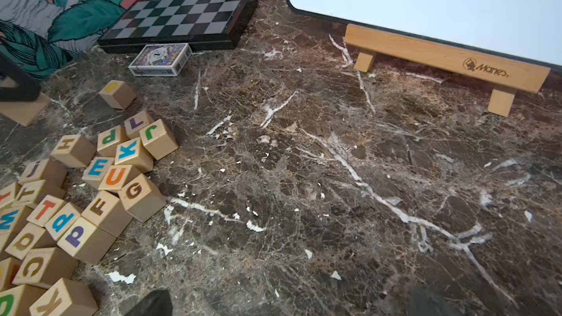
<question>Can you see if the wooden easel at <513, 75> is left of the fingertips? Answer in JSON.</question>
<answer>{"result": false}</answer>
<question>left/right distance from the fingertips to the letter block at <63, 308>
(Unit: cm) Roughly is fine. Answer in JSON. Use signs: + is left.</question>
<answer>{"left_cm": 18}</answer>
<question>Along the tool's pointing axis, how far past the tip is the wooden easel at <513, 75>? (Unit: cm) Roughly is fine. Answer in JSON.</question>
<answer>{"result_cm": 19}</answer>
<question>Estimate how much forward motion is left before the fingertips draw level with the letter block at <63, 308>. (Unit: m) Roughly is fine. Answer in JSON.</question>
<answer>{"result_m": 0.08}</answer>
